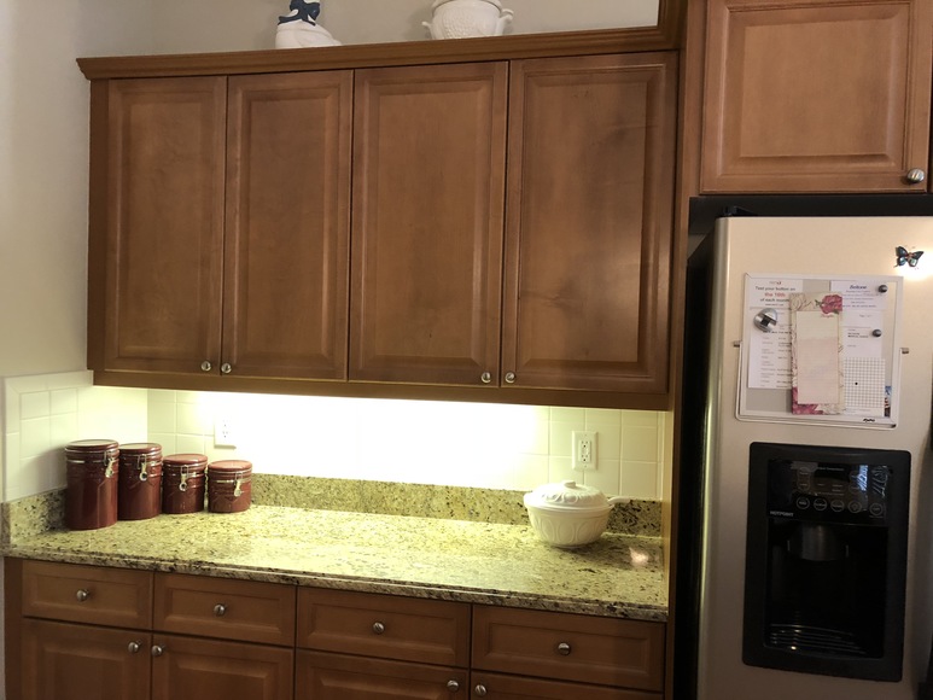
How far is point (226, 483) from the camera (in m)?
2.464
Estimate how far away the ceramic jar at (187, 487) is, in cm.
251.4
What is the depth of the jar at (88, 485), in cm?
230.2
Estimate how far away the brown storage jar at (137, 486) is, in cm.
242.0
